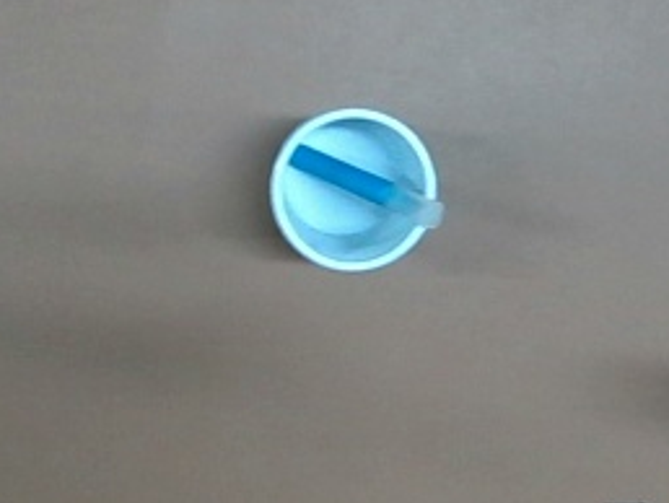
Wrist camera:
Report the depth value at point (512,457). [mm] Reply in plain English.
Seen from the camera, point (512,457) lies at a depth of 673 millimeters.
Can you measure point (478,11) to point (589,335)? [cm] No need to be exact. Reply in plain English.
From point (478,11) to point (589,335) it is 22 centimeters.
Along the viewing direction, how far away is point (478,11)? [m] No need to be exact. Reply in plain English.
The camera is separated from point (478,11) by 0.63 meters.
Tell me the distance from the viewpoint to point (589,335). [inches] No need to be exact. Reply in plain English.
Measured from the camera, point (589,335) is 26 inches away.
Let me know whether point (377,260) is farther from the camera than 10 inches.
Yep.
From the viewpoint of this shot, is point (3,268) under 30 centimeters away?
Nope.
